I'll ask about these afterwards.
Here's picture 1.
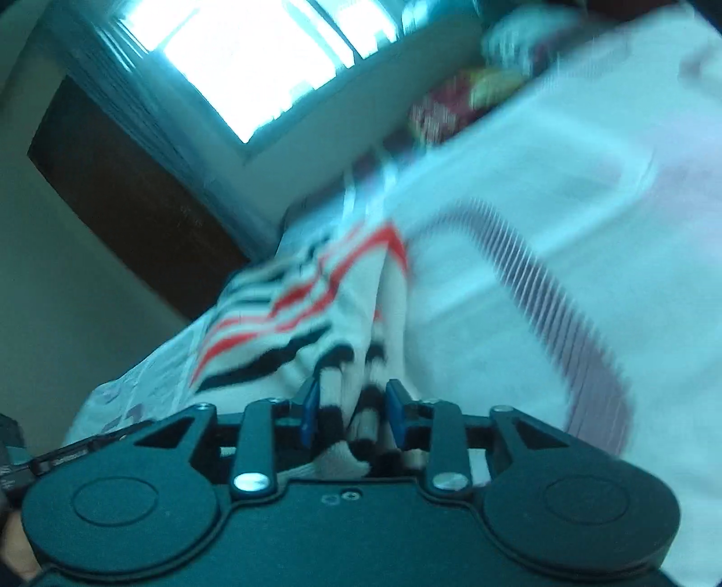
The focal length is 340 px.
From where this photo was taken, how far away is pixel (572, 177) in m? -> around 0.21m
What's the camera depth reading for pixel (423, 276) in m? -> around 0.25m
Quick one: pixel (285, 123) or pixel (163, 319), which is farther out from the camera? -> pixel (163, 319)
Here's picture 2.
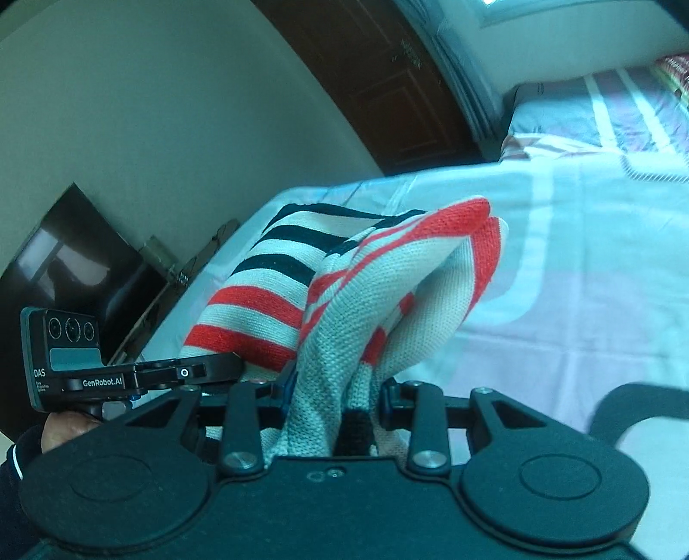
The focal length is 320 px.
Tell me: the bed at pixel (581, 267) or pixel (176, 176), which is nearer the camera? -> the bed at pixel (581, 267)
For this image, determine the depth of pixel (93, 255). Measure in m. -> around 1.05m
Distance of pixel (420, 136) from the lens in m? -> around 1.80m
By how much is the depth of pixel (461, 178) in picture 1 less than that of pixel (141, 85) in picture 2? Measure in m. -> 0.90m
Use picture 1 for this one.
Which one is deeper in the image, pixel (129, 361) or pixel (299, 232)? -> pixel (129, 361)
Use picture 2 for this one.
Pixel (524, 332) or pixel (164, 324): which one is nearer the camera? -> pixel (524, 332)
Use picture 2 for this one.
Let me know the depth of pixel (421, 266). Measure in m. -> around 0.11m
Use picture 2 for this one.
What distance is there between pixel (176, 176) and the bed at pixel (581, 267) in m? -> around 1.74m
